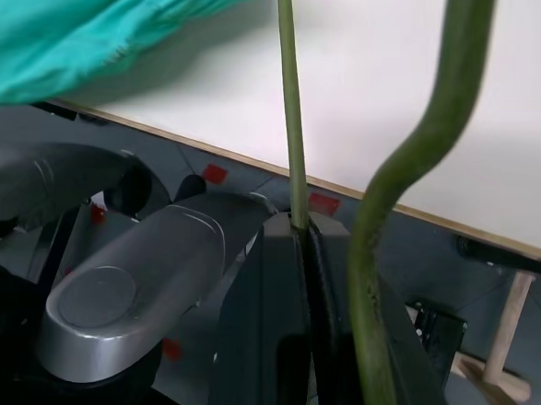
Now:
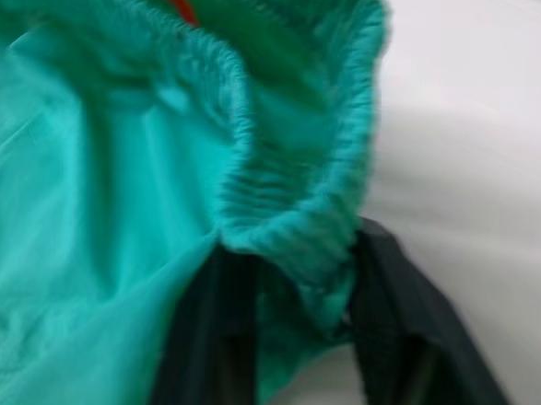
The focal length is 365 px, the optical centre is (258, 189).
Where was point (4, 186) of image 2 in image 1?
out of view
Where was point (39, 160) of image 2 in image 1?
out of view
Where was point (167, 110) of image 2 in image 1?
out of view
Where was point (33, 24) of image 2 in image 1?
out of view
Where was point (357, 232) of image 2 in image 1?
on the gripper
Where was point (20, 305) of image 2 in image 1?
out of view
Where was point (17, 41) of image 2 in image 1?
out of view
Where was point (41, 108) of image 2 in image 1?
out of view
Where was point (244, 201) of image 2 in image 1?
out of view
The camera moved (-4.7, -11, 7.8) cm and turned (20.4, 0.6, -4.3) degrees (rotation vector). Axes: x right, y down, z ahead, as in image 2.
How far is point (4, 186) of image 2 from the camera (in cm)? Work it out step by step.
Match in image 1: out of view, so can't triangulate
Depth ≈ 13.2 cm
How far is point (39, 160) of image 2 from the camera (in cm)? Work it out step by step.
Match in image 1: out of view, so can't triangulate
Depth ≈ 13.6 cm
